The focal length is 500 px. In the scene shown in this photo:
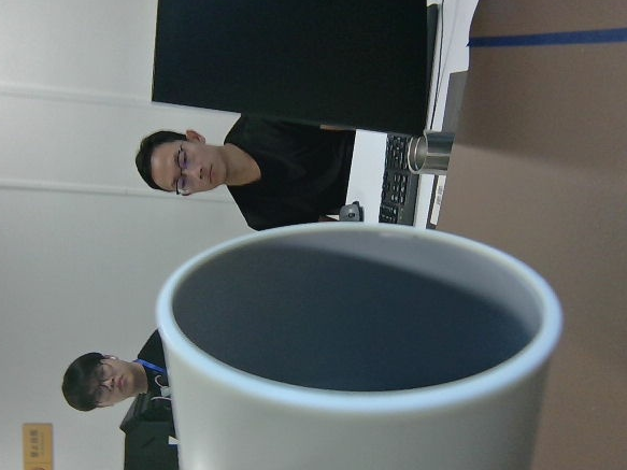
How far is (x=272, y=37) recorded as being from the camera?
0.560 metres

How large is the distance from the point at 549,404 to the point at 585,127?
0.232 metres

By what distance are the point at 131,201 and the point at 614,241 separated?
2.339m

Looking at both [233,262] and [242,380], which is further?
[233,262]

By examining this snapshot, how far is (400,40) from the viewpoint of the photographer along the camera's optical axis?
0.610 m

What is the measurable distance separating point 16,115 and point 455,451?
8.666 feet

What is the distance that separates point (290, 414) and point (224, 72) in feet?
1.695

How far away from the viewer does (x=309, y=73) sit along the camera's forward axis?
22.46 inches

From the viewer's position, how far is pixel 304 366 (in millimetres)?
137

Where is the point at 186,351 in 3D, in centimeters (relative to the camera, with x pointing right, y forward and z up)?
(-2.3, 9.1, -2.1)

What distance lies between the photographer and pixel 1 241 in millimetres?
2377

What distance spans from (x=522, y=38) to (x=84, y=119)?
2.239 metres

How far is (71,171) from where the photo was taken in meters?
2.347

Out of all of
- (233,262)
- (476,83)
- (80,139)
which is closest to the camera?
(233,262)

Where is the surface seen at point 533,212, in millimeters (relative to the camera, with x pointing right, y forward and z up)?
(201, 458, 21)

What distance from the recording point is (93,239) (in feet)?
8.000

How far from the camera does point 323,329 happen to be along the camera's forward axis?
0.138 m

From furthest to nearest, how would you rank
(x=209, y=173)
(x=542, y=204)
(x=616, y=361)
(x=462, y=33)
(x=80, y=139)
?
(x=80, y=139) > (x=209, y=173) > (x=462, y=33) > (x=542, y=204) > (x=616, y=361)

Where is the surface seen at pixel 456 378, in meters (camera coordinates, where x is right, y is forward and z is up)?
(0.039, 0.137, -0.039)

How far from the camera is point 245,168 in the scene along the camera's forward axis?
58.31 inches

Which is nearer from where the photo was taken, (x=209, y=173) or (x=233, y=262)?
(x=233, y=262)

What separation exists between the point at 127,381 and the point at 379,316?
71.53 inches

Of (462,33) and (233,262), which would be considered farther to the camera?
(462,33)
